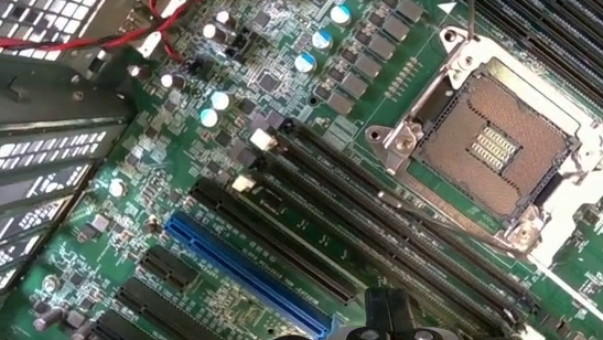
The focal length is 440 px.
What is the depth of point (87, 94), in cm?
18.4
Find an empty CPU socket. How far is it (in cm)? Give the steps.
Position in the image: (495, 144)
Edge pixels: (445, 109), (544, 185)
Size in the image = √((544 − 445)² + (185 − 109)²) = 125 px
Real size ≈ 5.8 cm
Distance from the camera = focal length × real size ÷ size in the image = 440 × 5.8 ÷ 125 = 20.4 cm
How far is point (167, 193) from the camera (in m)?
0.206
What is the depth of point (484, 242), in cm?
20.1
